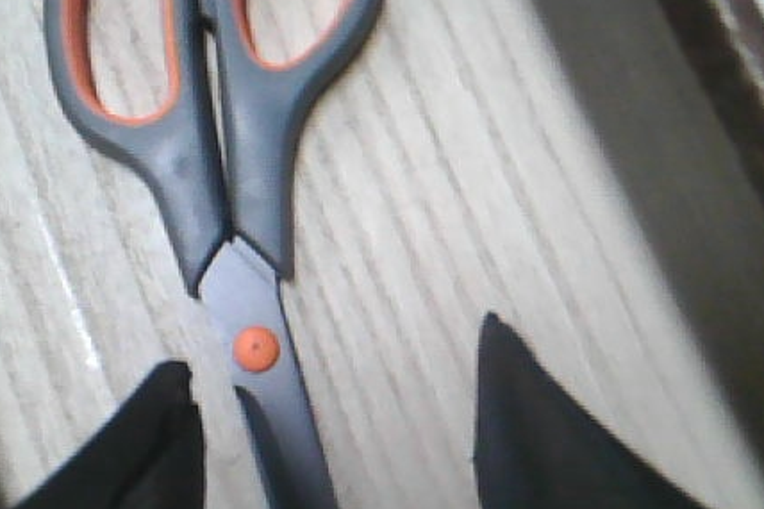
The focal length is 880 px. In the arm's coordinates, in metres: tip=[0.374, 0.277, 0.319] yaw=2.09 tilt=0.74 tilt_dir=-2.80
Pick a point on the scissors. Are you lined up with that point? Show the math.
Scissors: pixel (229, 218)
Where the gripper would land if it went straight down: (293, 459)
Gap right in the image ≈ -0.015 m
Gap up in the image ≈ 0.051 m
Image right, in the arm's axes = (cos(yaw), sin(yaw)) = (cos(2.09), sin(2.09)) = (-0.496, 0.868)
Image up, in the arm's axes = (-sin(yaw), cos(yaw)) = (-0.868, -0.496)
Move = gap right * image right + gap up * image up = -0.015 * (-0.496, 0.868) + 0.051 * (-0.868, -0.496) = (-0.037, -0.038) m
Goal = tip + move = (0.374, 0.277) + (-0.037, -0.038) = (0.337, 0.239) m
Length of the move = sqrt((-0.037)^2 + (-0.038)^2) = 0.053 m
Lined up (within 0.02 m)? 0.053 >= 0.02, so no
